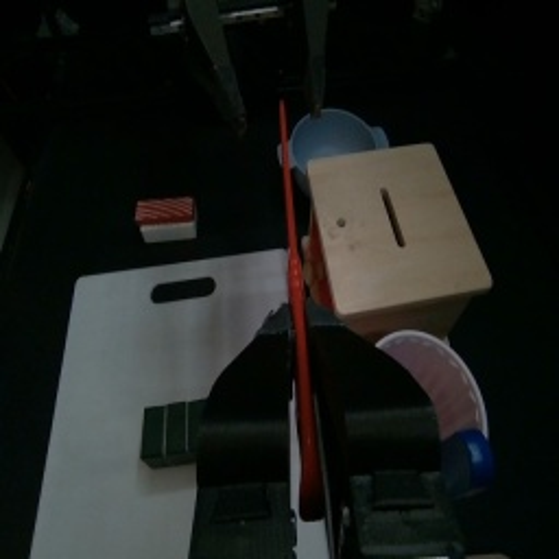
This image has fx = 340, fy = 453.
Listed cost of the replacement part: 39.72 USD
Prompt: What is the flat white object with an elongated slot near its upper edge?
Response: It appears to be a cutting board with a handle opening.

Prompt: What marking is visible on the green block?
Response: The green block is marked with thin, pale stripes.

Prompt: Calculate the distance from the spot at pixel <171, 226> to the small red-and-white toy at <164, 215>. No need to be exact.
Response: Looks like 13 millimeters.

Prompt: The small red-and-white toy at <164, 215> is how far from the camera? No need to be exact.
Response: The camera is 443 millimeters from the small red-and-white toy at <164, 215>.

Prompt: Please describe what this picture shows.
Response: A dark gripper holds a long, thin red object above a dark surface on which a white board, small blocks, a wooden box, a blue bowl and a pinkish container are arranged.

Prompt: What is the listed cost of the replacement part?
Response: The listed cost of the replacement part is 39.72 USD.

